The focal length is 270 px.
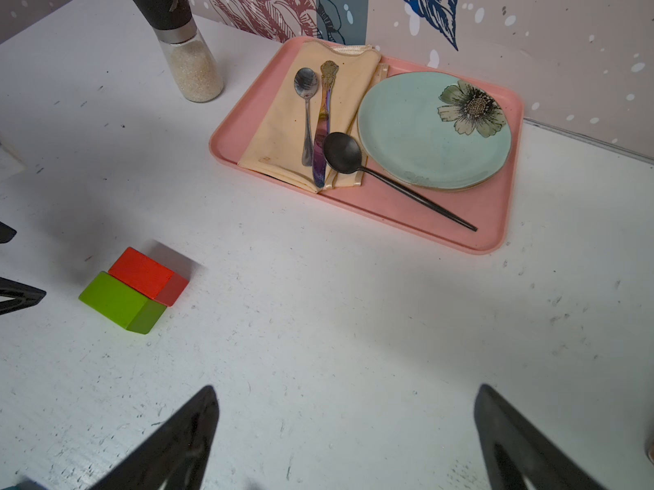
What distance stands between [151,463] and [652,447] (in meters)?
0.367

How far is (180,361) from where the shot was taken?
273mm

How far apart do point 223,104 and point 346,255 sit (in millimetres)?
293

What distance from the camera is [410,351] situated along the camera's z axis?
26.2 centimetres

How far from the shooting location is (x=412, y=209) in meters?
0.324

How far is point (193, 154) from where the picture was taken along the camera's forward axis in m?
0.382

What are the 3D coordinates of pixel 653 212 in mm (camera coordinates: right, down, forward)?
(398, -37, 305)

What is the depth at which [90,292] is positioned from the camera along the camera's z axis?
27.6 cm

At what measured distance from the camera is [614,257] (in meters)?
0.286

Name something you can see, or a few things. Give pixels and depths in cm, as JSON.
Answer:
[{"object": "black spoon", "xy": [341, 152], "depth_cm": 34.5}, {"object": "teal plate", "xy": [423, 135], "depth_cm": 36.0}, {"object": "silver spoon", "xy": [306, 107], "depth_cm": 39.2}, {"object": "knife", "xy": [323, 127], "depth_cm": 37.3}, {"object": "napkin", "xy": [280, 127], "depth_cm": 37.5}, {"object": "pink tray", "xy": [486, 221], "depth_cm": 31.0}]

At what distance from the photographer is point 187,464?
0.274 feet

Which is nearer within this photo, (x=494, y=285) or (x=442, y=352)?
(x=442, y=352)

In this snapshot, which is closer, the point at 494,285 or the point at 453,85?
the point at 494,285

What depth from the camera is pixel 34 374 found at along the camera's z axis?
0.910ft

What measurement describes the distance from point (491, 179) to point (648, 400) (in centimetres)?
24.9

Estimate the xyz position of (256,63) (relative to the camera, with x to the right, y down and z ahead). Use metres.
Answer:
(-0.113, -0.277, 0.457)

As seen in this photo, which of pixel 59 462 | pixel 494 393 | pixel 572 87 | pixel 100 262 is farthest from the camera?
pixel 572 87

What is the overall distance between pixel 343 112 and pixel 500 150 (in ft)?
0.685
